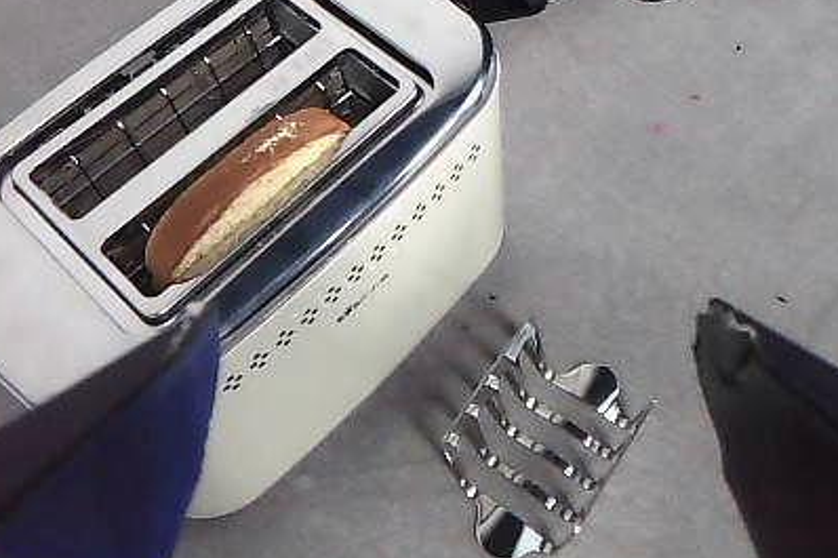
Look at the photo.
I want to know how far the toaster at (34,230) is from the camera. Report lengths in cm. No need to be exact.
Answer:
It's 39 centimetres away.
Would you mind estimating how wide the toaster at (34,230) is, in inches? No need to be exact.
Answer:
roughly 9 inches
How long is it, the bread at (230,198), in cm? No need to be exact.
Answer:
It comes to about 10 centimetres.
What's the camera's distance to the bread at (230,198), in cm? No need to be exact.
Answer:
Close to 39 centimetres.
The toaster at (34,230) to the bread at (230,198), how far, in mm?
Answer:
Approximately 80 millimetres.
